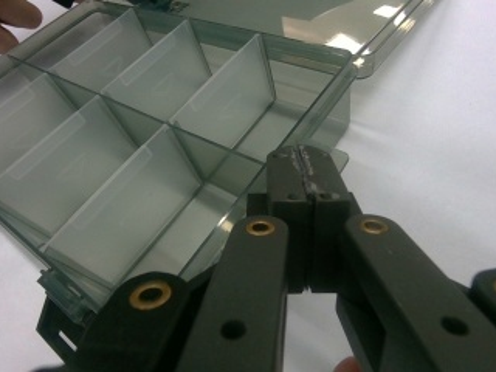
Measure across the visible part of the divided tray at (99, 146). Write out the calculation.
Real size ≈ 13.2 cm
Edges: (13, 234), (252, 32)
Apparent size = sqrt((252 - 13)^2 + (234 - 32)^2) = 313 px
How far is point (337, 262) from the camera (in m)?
0.085
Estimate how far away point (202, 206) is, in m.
0.158
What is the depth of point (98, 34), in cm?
19.2
